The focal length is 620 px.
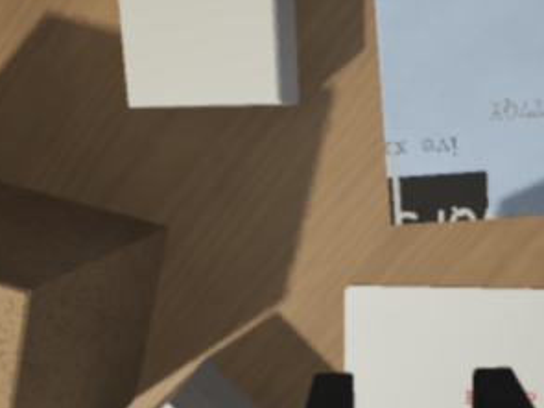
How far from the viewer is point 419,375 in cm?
23.2

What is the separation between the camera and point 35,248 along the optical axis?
0.629 ft

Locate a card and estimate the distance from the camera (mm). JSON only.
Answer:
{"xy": [450, 336], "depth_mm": 227}

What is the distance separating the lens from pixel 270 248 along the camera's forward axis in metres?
0.24

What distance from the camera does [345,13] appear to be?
220mm

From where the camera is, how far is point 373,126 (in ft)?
0.73

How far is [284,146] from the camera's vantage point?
0.23 m

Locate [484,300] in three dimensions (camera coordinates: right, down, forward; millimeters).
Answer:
(80, 36, 222)

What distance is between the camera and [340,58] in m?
0.22

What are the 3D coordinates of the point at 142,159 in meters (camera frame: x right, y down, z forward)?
(-0.047, -0.017, 0.245)

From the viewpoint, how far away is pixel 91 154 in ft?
0.82
